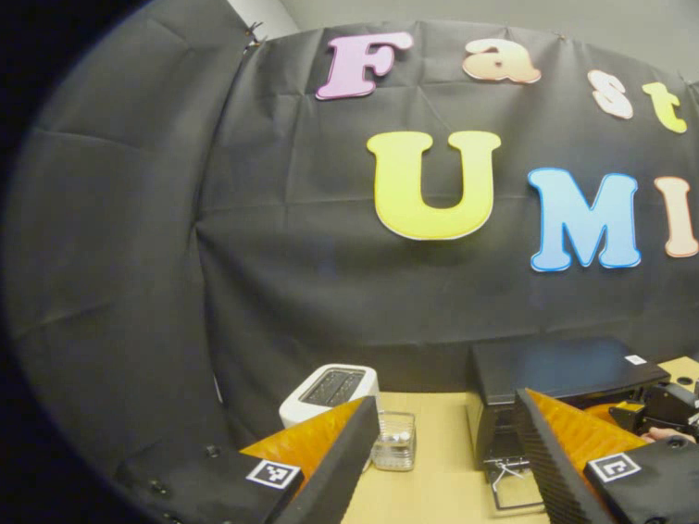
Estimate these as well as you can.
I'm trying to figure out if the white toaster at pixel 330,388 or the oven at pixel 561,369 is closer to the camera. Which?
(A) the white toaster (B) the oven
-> B
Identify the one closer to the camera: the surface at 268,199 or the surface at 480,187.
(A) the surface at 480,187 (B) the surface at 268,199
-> A
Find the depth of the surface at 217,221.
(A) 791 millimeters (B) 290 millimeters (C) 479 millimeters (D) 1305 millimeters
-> A
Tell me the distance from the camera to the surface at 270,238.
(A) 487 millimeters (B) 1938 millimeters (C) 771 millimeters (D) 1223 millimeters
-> C
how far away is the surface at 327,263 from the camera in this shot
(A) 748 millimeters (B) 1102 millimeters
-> A
